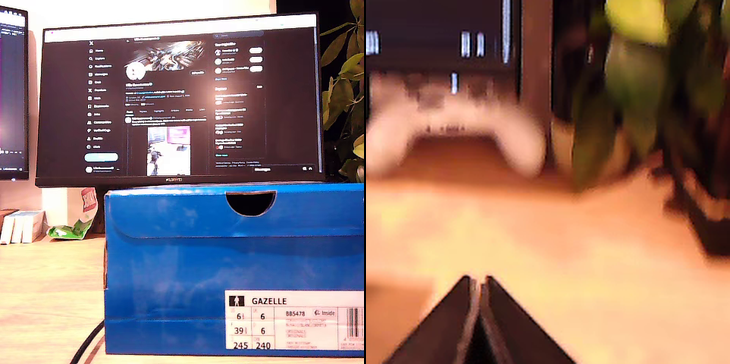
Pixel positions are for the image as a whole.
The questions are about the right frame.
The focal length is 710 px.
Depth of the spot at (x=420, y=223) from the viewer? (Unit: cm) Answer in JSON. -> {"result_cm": 51.7}
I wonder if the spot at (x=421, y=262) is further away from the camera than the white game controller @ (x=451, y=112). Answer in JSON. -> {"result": false}
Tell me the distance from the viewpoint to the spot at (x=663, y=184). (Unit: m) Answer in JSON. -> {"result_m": 0.577}
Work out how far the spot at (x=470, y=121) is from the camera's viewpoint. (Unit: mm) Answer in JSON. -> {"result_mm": 599}
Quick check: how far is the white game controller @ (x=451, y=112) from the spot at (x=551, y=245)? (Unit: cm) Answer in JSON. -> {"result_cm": 16.8}
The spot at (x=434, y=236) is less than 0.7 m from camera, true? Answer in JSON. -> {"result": true}
